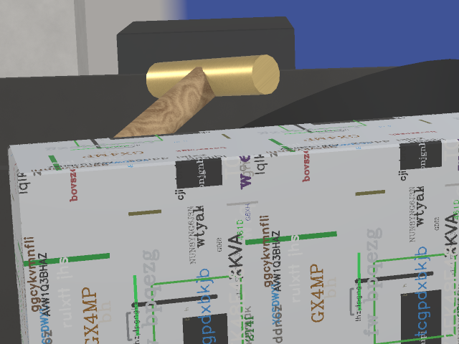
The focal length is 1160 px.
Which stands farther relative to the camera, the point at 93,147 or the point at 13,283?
the point at 13,283

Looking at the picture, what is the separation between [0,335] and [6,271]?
32mm

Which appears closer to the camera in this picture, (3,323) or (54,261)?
(54,261)

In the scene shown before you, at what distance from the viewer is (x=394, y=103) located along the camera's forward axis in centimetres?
63.8

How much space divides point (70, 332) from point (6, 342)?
0.224 metres

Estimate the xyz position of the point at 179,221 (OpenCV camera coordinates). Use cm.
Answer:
(-1.5, 1.5, 35.5)

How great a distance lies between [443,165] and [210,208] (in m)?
0.078

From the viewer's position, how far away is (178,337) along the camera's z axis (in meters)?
0.362

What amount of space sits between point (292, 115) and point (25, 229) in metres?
0.301

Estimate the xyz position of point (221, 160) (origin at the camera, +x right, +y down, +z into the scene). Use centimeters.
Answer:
(-0.3, -0.4, 35.5)

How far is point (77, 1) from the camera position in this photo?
2.969 metres

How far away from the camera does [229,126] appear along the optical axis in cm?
93.4

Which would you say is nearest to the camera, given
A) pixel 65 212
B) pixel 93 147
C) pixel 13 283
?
pixel 65 212

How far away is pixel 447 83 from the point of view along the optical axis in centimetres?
66.1

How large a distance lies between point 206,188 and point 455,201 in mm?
83

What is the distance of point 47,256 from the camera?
34.7 cm

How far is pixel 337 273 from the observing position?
37.1cm

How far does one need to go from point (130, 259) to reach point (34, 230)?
0.031 metres

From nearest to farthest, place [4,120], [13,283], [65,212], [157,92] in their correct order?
[65,212], [13,283], [157,92], [4,120]

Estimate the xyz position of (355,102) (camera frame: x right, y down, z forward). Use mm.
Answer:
(69, -38, 629)

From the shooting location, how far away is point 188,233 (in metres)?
0.356

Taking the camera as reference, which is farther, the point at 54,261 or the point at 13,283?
the point at 13,283

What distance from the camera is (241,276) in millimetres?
363
